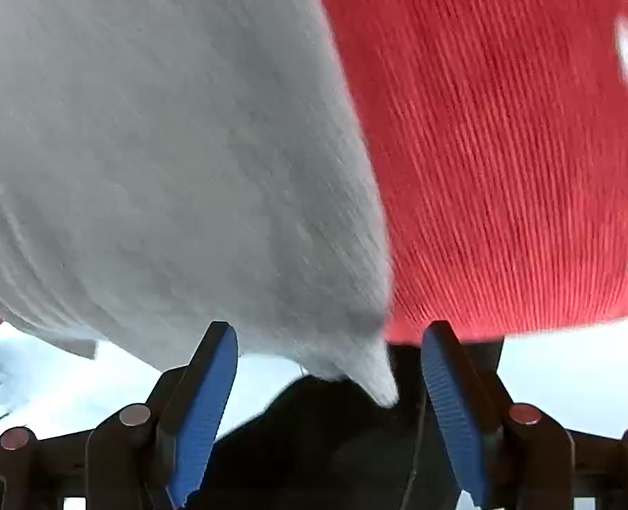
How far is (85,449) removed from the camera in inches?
2.71

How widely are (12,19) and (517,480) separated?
0.213 meters

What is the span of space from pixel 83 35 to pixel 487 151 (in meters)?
0.128

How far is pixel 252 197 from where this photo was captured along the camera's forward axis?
124mm

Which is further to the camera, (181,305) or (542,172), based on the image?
(181,305)

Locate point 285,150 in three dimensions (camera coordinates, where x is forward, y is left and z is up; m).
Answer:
(0.112, 0.008, 0.028)

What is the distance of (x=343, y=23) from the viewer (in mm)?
89

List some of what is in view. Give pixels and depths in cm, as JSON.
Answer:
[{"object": "garment", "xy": [144, 97], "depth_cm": 11.7}, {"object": "tablecloth", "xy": [548, 97], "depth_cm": 8.5}]

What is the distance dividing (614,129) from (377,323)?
93mm

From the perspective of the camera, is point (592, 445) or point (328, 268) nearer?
point (592, 445)

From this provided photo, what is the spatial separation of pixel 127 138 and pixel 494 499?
0.140m

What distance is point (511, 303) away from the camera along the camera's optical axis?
0.401ft

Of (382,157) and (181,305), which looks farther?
(181,305)

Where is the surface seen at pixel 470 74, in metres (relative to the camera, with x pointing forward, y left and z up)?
(0.088, -0.036, 0.041)

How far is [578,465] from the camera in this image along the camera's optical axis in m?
0.067

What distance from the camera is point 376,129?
10.3 cm

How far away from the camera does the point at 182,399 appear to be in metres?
0.086

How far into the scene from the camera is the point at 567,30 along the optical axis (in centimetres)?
7.4
